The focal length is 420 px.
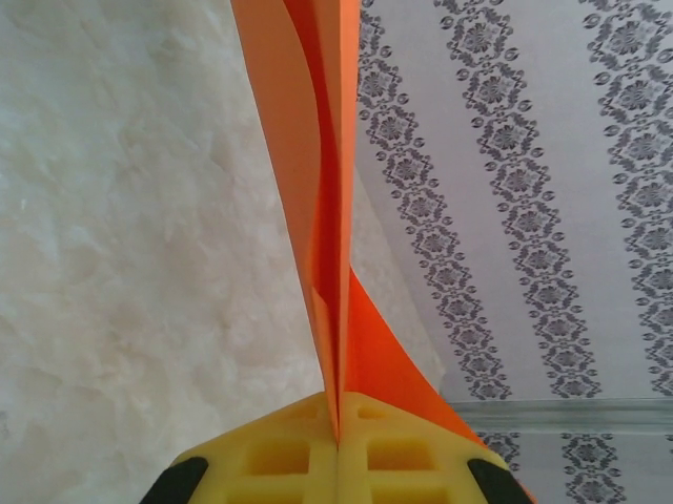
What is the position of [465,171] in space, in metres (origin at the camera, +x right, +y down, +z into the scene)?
(0.155, -0.103, 0.499)

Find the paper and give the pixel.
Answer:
(314, 158)

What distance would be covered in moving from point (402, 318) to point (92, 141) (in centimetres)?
43.0

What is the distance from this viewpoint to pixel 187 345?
11.72 inches

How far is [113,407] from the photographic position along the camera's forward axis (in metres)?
0.24

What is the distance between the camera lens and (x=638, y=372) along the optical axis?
52.9 cm

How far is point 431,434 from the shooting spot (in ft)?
0.23

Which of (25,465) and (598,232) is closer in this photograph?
(25,465)

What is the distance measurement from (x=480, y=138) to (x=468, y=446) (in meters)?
0.46

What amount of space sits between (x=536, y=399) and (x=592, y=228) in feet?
0.92

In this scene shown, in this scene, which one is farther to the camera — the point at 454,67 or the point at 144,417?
the point at 454,67

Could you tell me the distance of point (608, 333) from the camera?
1.709 feet

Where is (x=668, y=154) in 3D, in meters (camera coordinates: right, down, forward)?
(0.332, -0.102, 0.410)

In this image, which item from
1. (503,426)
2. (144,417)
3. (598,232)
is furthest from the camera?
(503,426)

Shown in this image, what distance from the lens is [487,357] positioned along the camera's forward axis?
1.999ft

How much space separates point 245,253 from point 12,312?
0.18 meters

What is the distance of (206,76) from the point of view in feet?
1.20

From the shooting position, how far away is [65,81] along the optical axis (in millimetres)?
256
